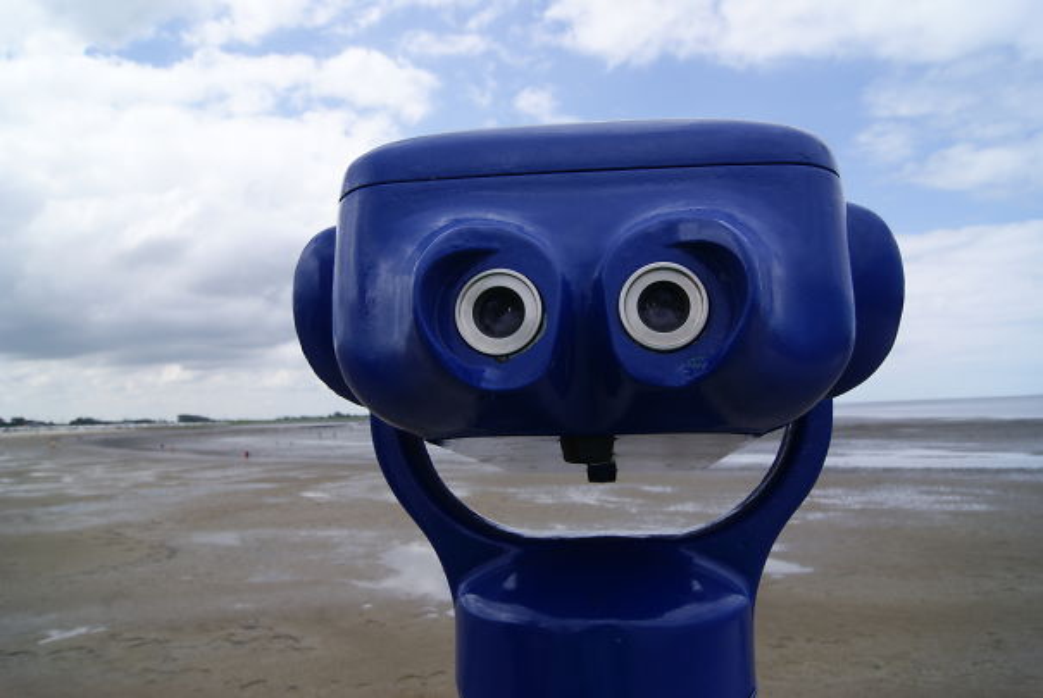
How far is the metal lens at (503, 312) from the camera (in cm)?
31.6
